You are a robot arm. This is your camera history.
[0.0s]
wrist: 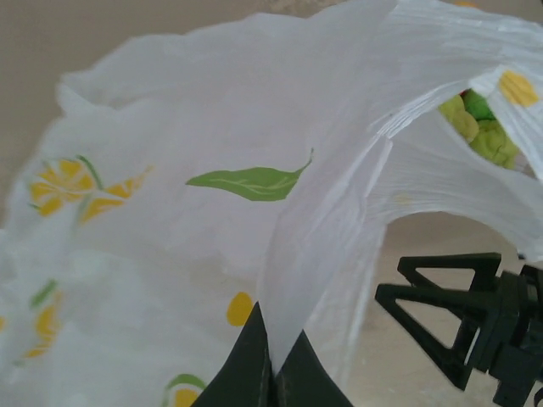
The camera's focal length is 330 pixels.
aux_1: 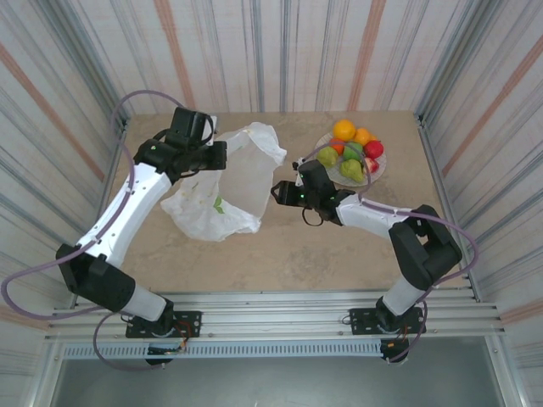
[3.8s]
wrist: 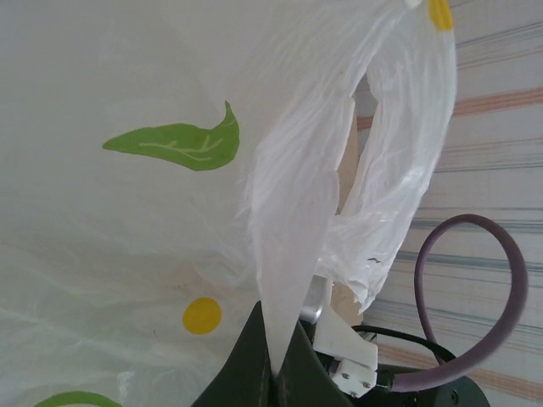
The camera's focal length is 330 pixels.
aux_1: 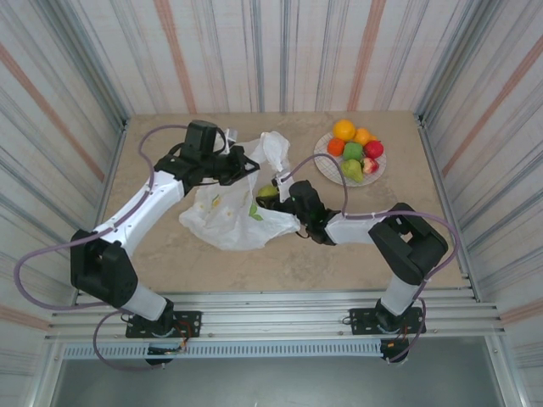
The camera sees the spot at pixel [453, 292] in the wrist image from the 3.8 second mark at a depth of 0.66 m.
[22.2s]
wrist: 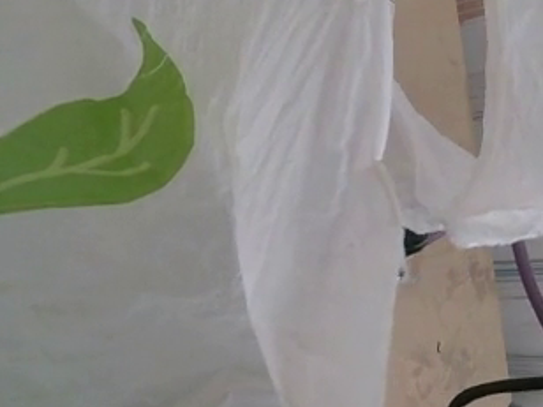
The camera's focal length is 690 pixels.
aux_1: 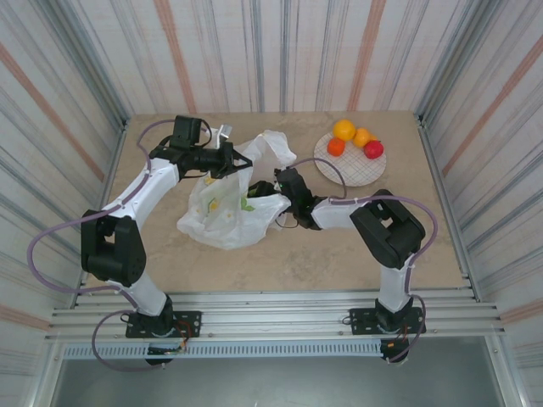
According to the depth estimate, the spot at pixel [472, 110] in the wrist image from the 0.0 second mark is 0.42 m from the camera.
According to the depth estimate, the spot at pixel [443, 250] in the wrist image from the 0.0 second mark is 0.42 m from the camera.
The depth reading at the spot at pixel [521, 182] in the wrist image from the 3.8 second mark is 0.57 m.
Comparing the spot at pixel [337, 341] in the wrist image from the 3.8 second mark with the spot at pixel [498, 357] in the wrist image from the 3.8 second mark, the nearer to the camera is the spot at pixel [337, 341] in the wrist image from the 3.8 second mark.
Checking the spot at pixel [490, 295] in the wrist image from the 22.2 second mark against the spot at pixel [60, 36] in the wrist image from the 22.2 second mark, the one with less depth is the spot at pixel [60, 36] in the wrist image from the 22.2 second mark.
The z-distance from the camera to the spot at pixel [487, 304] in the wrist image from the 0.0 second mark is 0.20 m.
